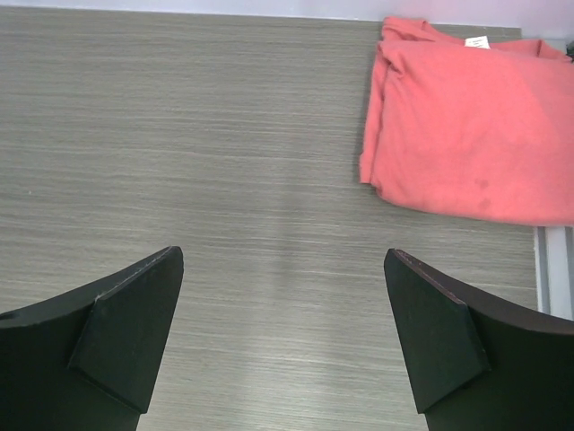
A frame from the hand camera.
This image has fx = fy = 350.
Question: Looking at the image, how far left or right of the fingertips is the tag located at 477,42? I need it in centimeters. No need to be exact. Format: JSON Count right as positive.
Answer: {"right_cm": 23}

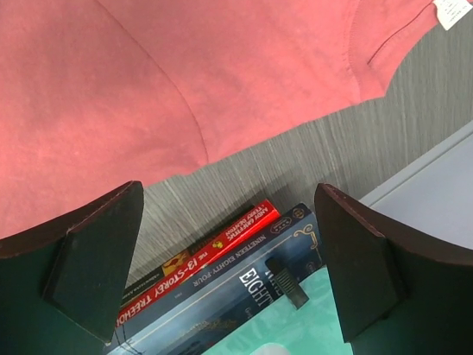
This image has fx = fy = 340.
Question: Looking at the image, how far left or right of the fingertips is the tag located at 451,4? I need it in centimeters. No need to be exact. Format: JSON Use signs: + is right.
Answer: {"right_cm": 18}

